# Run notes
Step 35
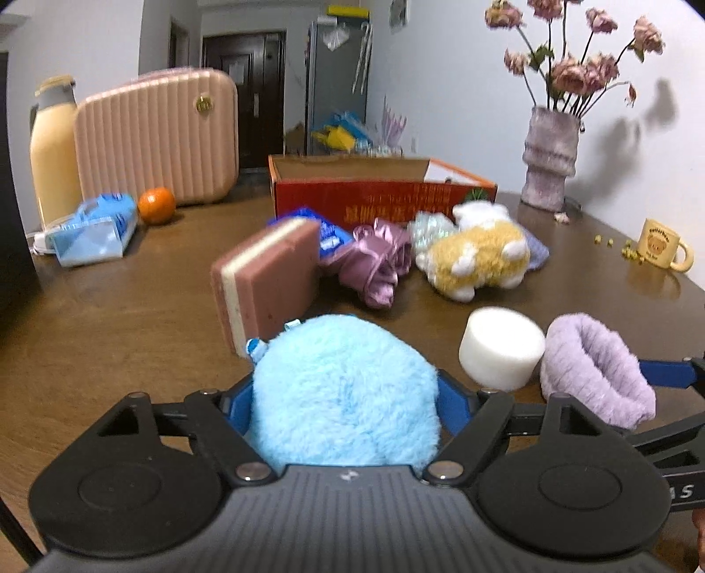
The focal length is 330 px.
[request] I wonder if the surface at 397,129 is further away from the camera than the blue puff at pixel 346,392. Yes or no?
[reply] Yes
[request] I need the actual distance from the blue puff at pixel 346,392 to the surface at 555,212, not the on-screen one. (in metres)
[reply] 0.77 m
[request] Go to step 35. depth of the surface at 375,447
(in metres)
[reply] 0.10 m
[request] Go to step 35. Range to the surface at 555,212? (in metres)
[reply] 0.66 m
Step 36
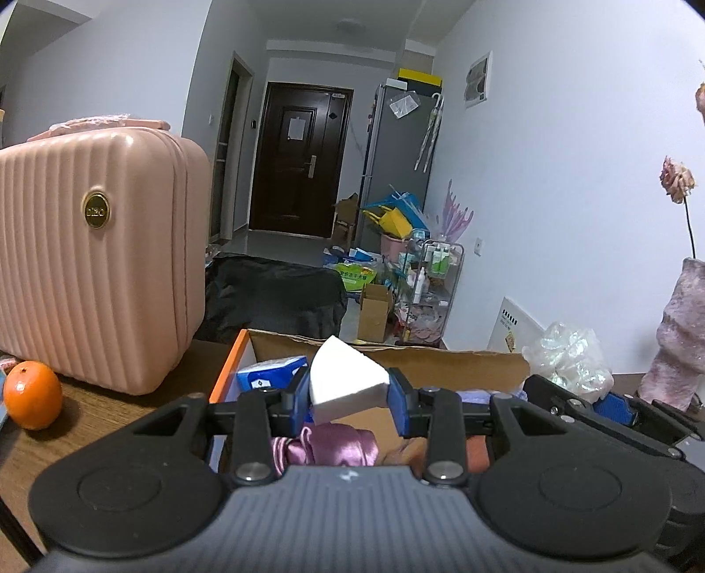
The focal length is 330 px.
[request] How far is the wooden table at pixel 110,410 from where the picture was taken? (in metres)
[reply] 0.23 m
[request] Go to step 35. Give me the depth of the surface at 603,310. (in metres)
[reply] 0.30 m
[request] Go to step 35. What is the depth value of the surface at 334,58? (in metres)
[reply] 2.46 m
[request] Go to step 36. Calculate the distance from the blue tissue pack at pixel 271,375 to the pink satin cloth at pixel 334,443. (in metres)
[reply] 0.07 m
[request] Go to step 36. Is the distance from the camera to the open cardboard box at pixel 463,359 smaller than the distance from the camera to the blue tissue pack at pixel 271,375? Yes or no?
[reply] No
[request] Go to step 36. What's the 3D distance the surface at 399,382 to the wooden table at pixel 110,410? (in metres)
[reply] 0.27 m
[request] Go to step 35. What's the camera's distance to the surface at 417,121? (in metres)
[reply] 1.80 m
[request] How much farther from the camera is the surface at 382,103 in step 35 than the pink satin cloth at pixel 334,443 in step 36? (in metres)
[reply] 2.20 m
